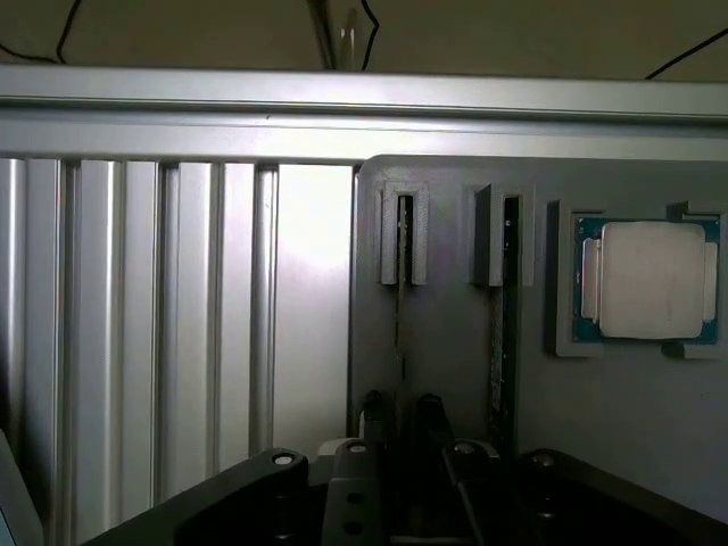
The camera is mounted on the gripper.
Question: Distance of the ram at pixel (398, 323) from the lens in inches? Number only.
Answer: 6.7

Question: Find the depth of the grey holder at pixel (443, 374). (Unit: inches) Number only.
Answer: 6.7

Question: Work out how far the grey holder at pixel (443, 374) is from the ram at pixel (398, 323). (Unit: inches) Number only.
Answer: 1.0

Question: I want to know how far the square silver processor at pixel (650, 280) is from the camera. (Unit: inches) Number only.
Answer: 6.2

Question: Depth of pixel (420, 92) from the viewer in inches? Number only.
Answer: 7.0

